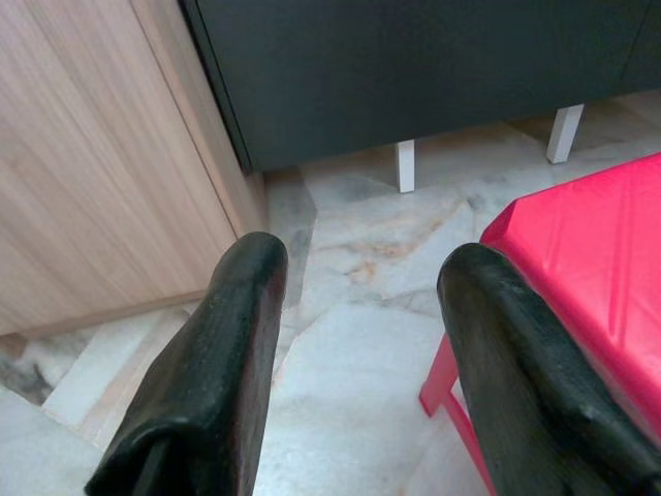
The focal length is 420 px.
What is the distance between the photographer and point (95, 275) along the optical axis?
74.8cm

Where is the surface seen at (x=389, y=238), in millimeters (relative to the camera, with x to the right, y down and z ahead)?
(131, -23, 985)

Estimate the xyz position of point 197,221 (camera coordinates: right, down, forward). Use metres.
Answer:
(-0.230, -0.045, 0.703)

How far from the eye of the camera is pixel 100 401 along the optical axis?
2.600 feet

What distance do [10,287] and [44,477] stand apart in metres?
0.333

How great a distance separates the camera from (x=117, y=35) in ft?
1.590

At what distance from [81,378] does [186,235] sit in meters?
0.398

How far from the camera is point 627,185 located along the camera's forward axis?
1.186 feet

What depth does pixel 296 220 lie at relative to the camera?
42.41 inches

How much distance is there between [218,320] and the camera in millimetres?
67

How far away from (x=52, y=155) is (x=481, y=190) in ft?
2.955

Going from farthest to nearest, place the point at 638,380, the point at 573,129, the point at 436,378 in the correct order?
the point at 573,129
the point at 436,378
the point at 638,380

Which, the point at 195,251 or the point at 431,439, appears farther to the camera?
the point at 195,251

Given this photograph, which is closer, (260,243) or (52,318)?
(260,243)

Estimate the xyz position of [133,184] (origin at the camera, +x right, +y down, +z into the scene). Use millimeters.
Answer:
(-304, -97, 631)

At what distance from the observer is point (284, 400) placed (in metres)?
0.746

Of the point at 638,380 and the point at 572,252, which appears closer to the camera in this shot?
the point at 638,380

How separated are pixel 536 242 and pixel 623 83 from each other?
75.6cm

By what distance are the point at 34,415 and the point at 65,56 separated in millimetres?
673

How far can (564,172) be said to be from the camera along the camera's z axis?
3.456 ft

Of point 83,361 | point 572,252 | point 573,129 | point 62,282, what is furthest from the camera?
point 573,129

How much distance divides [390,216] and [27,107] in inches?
29.21

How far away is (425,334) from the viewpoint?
79.8 centimetres
